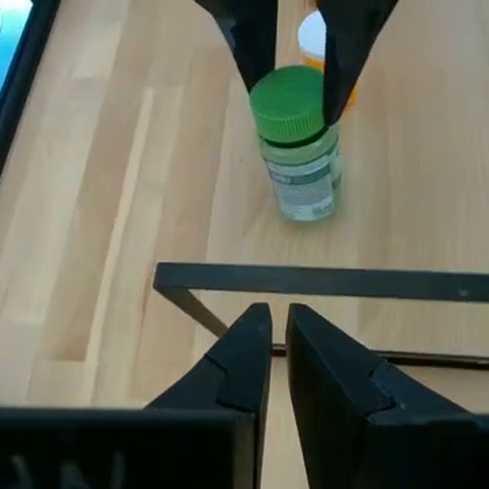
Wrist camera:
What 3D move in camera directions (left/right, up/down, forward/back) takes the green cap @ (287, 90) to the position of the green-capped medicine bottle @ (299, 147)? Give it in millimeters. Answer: 7 right; 30 down; 6 forward
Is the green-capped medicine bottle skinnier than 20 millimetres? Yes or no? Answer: no
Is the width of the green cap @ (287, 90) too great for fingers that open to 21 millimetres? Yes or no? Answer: yes
